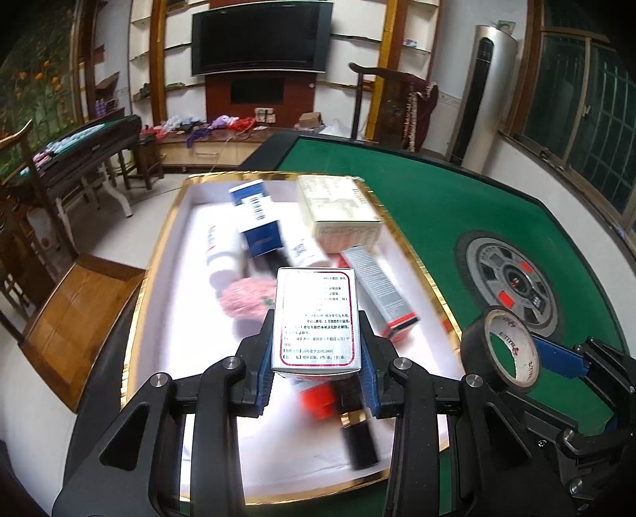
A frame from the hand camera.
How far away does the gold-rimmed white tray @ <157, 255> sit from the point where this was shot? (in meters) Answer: 0.173 meters.
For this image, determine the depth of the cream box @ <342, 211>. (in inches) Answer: 9.5 inches.
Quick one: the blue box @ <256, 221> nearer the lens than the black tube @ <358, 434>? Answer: Nope.
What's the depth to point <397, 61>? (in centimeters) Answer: 140.9 centimeters.
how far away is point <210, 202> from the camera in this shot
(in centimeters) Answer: 28.9 centimeters.
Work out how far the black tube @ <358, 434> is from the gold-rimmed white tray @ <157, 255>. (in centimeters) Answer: 19.9 centimeters.
